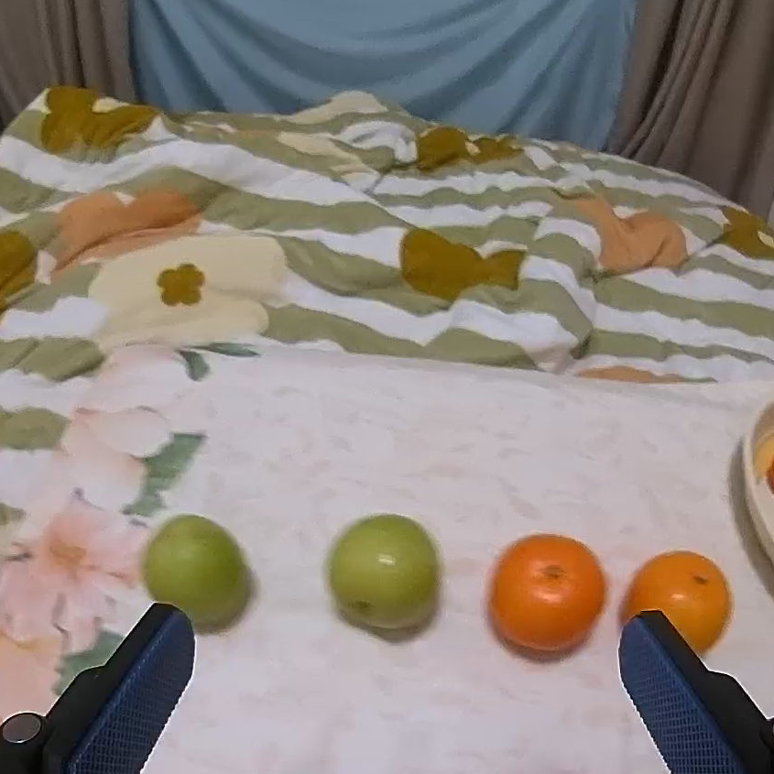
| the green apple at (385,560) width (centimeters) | 5.1 |
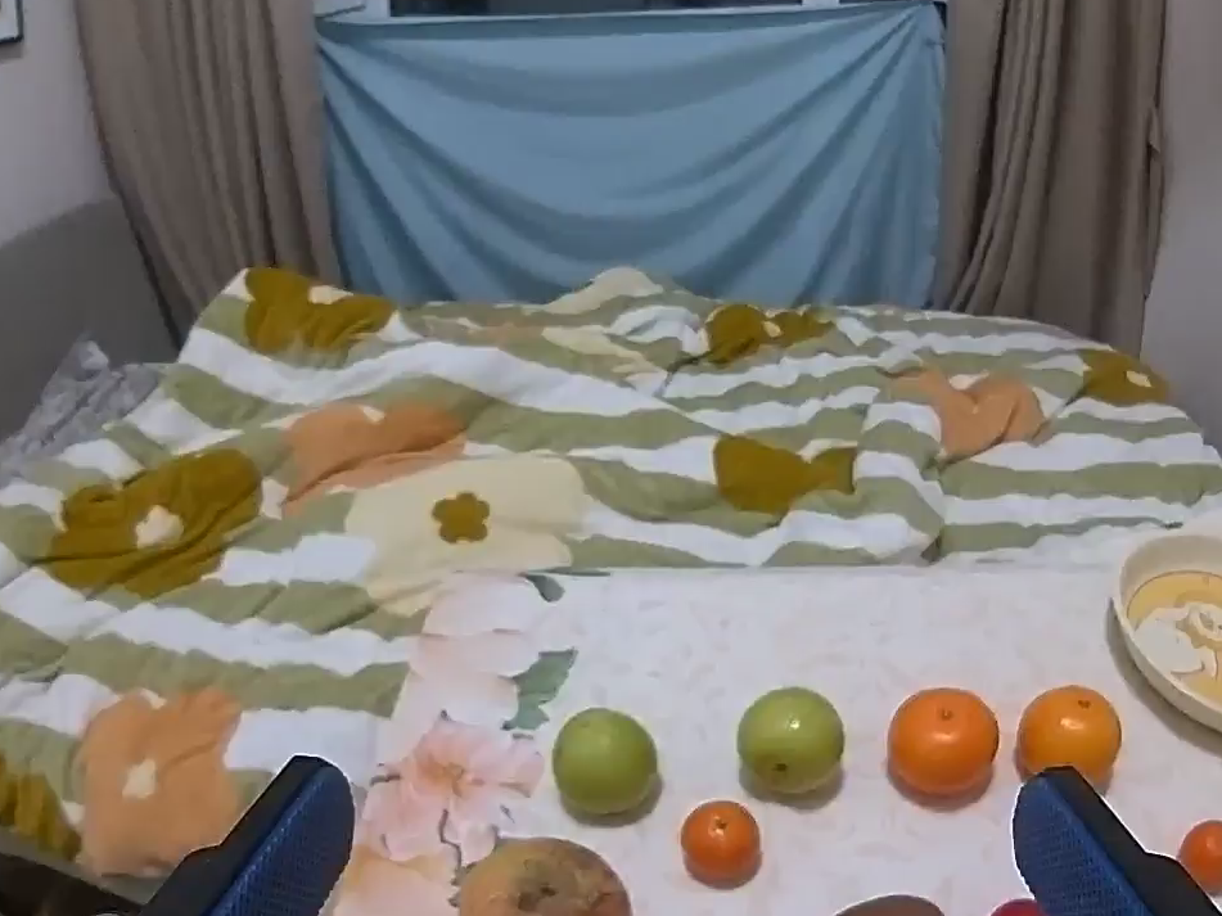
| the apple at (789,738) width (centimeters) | 5.3 |
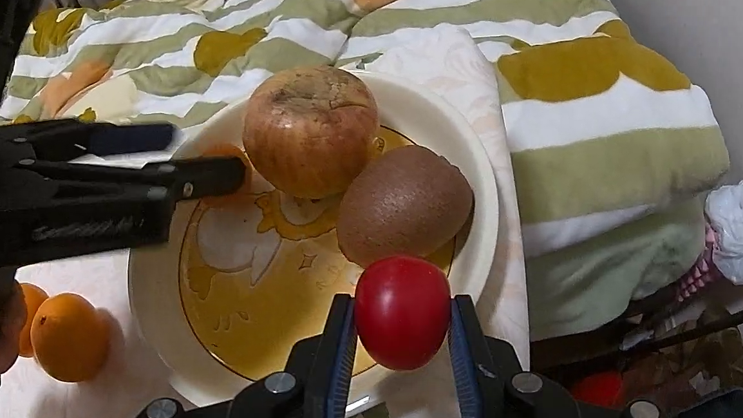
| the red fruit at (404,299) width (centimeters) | 2.8 |
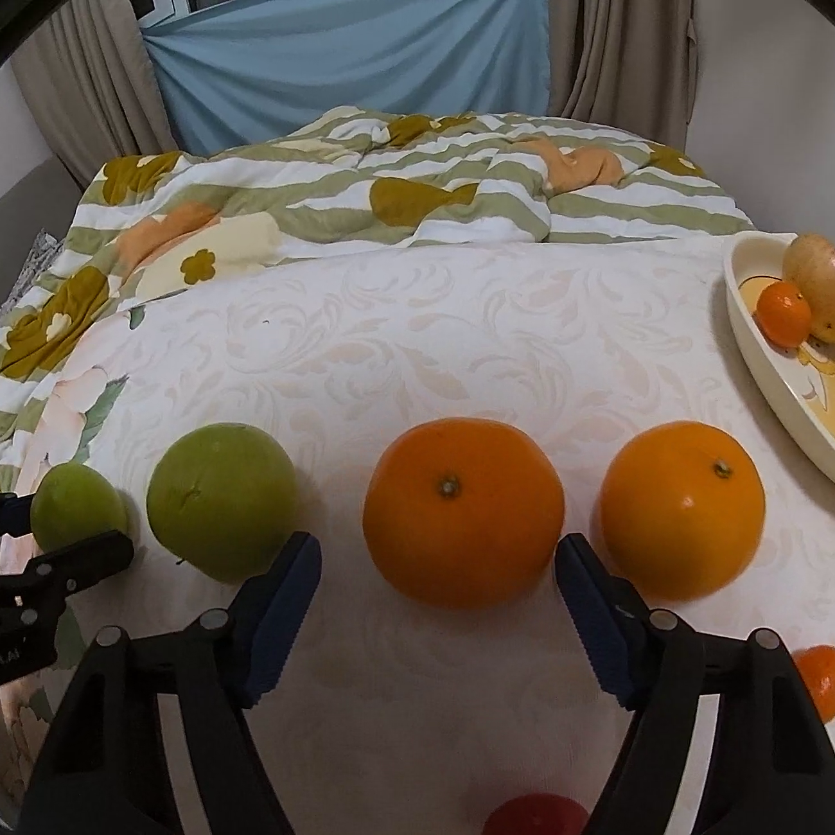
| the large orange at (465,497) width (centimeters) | 5.4 |
